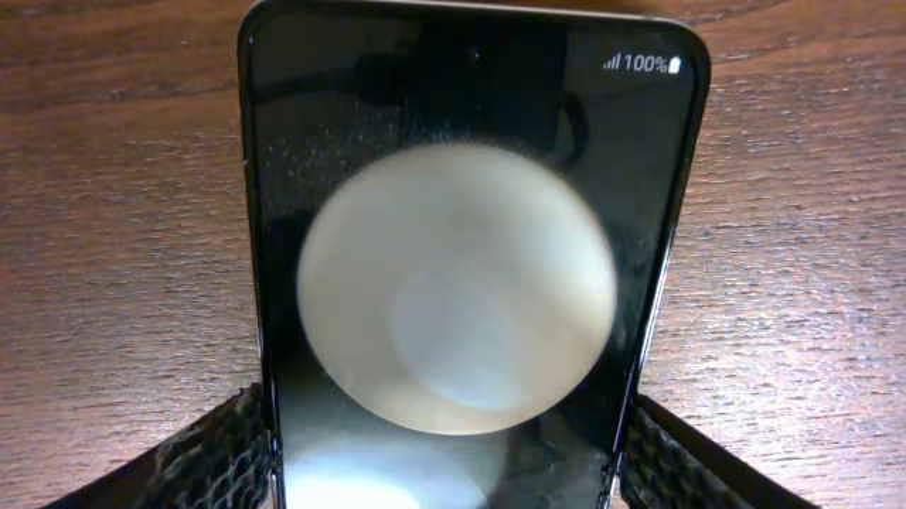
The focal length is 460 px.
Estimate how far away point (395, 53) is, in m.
0.071
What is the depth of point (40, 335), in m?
0.097
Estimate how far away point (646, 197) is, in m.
0.080
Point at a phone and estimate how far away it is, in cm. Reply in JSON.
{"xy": [375, 78], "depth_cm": 7.2}
